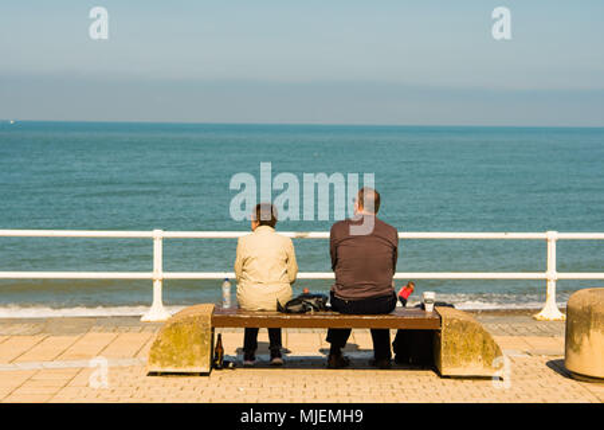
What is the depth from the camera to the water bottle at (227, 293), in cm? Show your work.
Edges: (226, 278), (227, 308)
Physical span across the view ≈ 27.2 cm
Span in pixels = √((227 − 226)² + (308 − 278)²) = 30 px
Focal length ≈ 880 px
Depth = focal length × physical span / span in pixels = 880 × 27.2 / 30 = 797.9 cm
